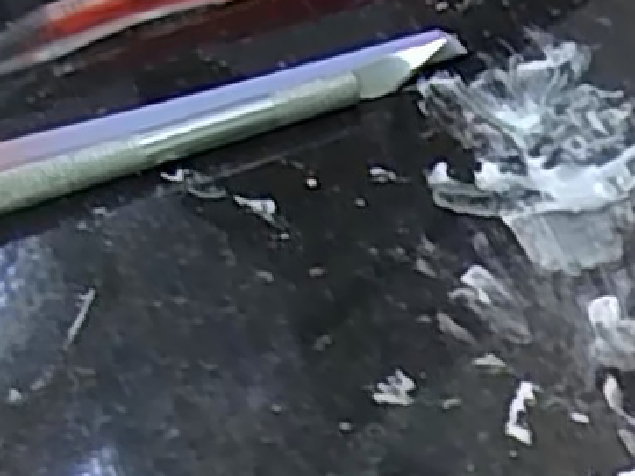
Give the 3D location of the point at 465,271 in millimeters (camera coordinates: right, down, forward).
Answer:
(27, 6, 202)

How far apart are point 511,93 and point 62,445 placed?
12.2 cm

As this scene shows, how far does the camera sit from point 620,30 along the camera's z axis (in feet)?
0.839

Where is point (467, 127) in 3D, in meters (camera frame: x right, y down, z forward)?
(0.032, -0.023, 0.233)

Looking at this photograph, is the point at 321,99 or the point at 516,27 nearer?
the point at 321,99

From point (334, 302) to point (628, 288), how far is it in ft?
0.171

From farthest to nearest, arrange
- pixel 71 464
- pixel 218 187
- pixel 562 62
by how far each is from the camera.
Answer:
pixel 562 62 > pixel 218 187 > pixel 71 464

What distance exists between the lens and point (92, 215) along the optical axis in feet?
0.722

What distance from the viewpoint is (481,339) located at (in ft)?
0.625

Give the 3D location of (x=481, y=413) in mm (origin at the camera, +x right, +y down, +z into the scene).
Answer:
(26, 28, 179)

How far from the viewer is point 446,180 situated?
0.221m

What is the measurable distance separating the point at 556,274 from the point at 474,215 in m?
0.022

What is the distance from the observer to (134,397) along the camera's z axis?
0.610 ft

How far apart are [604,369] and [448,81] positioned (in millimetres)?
84

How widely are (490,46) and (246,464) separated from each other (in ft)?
0.402

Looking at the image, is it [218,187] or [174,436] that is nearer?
[174,436]

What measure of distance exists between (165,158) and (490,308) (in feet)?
0.247

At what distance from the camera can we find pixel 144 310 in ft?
0.657

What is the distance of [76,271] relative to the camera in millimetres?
208

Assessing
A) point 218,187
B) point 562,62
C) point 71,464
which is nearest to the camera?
point 71,464

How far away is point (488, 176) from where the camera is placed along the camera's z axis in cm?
22.1

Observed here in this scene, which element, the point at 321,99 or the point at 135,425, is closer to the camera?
the point at 135,425

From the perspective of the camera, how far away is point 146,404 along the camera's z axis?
185 mm
